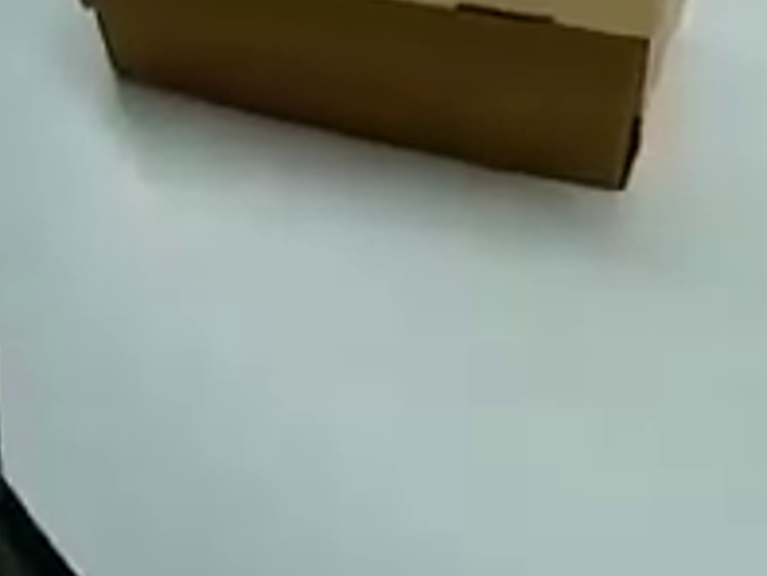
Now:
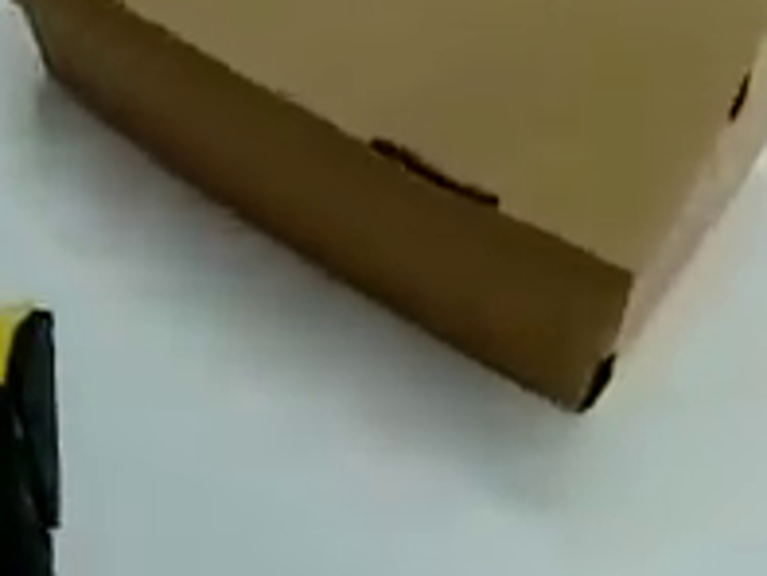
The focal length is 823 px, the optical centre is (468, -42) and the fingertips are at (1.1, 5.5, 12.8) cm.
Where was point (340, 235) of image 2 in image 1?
[409, 110]
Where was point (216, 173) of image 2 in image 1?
[291, 99]
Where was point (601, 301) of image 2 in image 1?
[630, 78]
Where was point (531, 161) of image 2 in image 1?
out of view
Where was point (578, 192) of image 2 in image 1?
[596, 7]
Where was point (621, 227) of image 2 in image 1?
[634, 18]
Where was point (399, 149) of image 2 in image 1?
[476, 7]
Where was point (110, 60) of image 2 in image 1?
[189, 28]
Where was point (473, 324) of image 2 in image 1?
[529, 143]
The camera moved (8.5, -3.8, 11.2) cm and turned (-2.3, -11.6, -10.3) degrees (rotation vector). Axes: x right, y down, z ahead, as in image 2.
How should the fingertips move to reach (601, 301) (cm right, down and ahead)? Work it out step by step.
Match in image 1: (630, 78)
Lens distortion: too large to triangulate
Estimated depth ≈ 19.5 cm
Right of the camera ≈ 3.4 cm
Down from the camera ≈ 8.8 cm
Offset = (right, down, depth) - fingertips = (3.4, 8.8, 19.5) - (1.1, 5.5, 12.8) = (2.3, 3.3, 6.7) cm
If I closed now, would that point be between the fingertips? no
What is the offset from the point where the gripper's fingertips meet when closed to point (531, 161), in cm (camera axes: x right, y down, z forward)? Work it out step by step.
Match in image 1: out of view, so can't triangulate
Estimated depth ≈ 21.3 cm
Right of the camera ≈ 1.7 cm
Down from the camera ≈ 5.4 cm
Offset = (right, down, depth) - fingertips = (1.7, 5.4, 21.3) - (1.1, 5.5, 12.8) = (0.6, -0.1, 8.5) cm
If I closed now, would that point be between the fingertips? no
